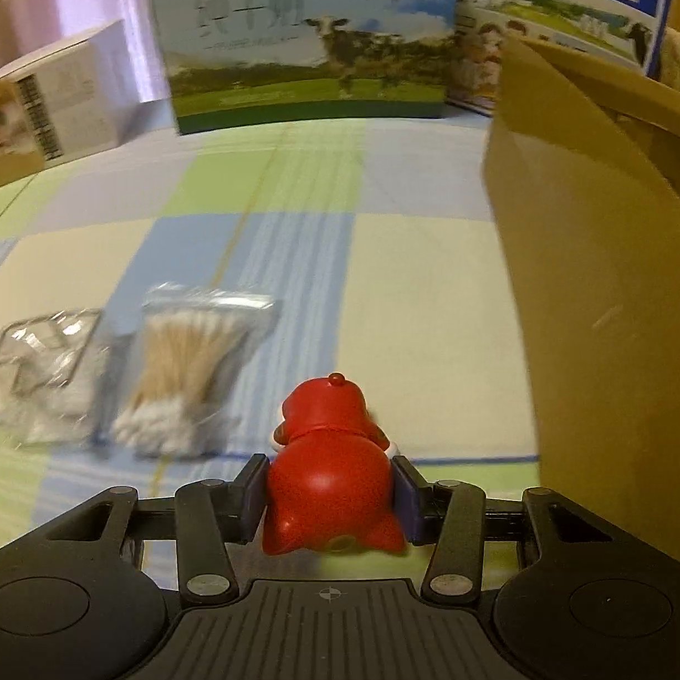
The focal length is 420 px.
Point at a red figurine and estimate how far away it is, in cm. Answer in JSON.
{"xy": [331, 469], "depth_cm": 11.6}
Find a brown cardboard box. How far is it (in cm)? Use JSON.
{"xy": [633, 206], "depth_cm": 9.5}
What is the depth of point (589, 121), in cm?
11.3
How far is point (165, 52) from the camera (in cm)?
27.5
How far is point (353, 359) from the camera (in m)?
0.205
